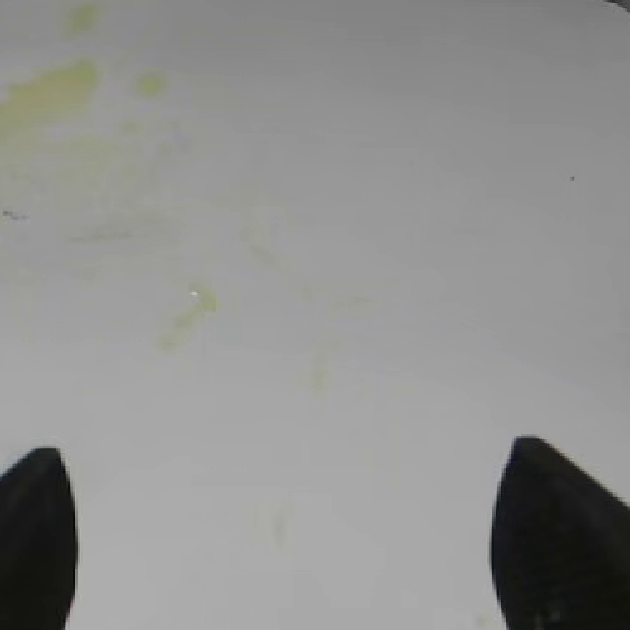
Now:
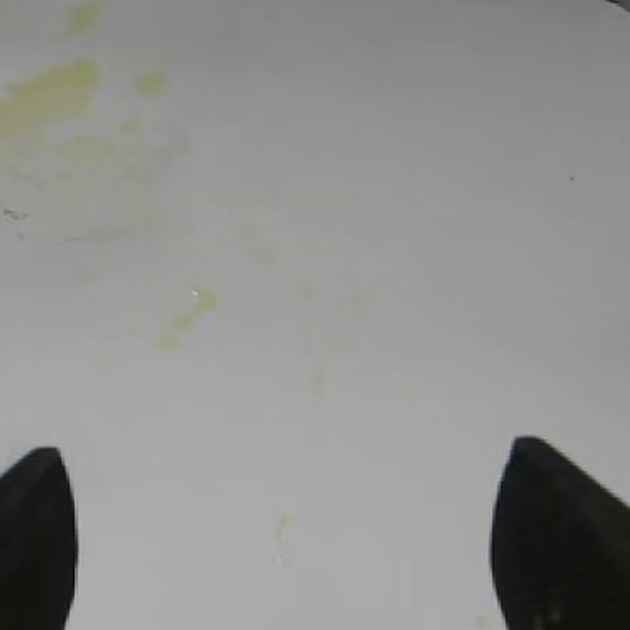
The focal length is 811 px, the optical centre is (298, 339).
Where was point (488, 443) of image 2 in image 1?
[485, 443]
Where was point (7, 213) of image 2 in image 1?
[6, 213]
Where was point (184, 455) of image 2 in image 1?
[182, 455]
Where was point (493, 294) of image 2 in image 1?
[492, 294]
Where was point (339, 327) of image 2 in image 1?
[337, 327]
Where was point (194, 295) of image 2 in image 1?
[193, 296]
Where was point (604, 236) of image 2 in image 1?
[603, 236]
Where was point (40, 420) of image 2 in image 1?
[38, 420]
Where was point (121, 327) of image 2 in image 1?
[120, 327]
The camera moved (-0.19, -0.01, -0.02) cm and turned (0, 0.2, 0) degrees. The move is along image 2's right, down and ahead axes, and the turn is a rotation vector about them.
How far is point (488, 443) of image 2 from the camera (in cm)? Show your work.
Match in image 1: (485, 443)
Lens distortion: small
Corrected for the turn = (485, 443) rotated by (0, -0.2, 0) degrees = (482, 443)
Disparity in x = 482 - 488 = -6 px, too small to triangulate
Depth by eye ~ 36.8 cm
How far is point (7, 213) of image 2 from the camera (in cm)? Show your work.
Match in image 1: (6, 213)
Lens distortion: small
Corrected for the turn = (6, 213) rotated by (0, -0.2, 0) degrees = (3, 213)
Disparity in x = 3 - 7 = -4 px, too small to triangulate
Depth by eye ~ 43.2 cm
